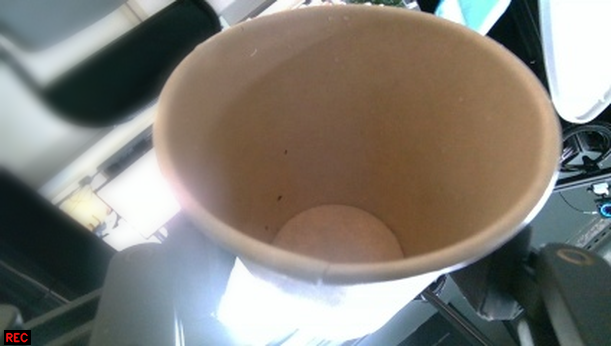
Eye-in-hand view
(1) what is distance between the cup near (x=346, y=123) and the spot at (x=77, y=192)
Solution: I get 181.6 cm.
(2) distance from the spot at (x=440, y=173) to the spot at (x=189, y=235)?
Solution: 7.3 cm
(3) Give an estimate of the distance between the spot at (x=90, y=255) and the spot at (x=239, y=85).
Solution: 114.0 cm or so.
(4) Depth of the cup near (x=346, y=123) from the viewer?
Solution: The camera is 11.8 cm from the cup near (x=346, y=123).
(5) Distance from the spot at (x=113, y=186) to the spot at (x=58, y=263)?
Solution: Estimated: 68.6 cm.
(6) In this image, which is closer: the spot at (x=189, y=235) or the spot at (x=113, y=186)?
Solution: I'd say the spot at (x=189, y=235).
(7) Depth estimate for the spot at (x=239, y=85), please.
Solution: Roughly 8.8 cm.
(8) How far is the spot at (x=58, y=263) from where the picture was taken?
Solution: Its depth is about 94.9 cm.
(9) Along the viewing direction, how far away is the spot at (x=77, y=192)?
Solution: Roughly 152.9 cm.
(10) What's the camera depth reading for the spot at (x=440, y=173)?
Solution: Roughly 9.5 cm.
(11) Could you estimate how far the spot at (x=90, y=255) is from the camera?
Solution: Estimated at 97.6 cm.
